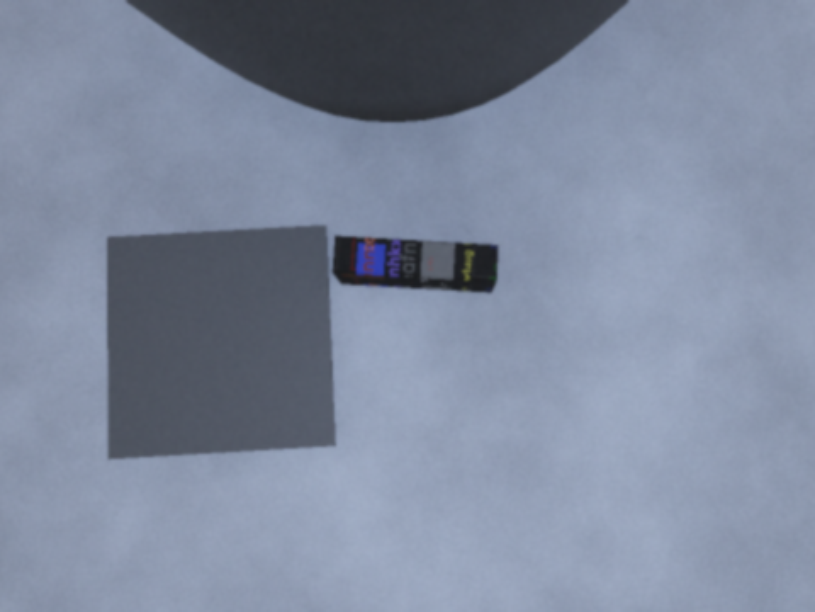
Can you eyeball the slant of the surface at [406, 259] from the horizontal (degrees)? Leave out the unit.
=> 0
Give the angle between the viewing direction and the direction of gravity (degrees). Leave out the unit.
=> 7
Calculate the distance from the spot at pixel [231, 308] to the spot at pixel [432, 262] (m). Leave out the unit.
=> 0.072
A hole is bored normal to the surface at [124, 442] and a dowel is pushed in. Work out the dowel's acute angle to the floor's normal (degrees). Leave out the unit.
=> 0
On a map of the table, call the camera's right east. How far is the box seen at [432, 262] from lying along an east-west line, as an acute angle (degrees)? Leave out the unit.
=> 3
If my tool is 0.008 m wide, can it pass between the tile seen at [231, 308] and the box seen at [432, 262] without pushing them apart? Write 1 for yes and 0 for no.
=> 0
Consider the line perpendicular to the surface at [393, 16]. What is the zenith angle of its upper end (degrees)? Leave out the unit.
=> 84
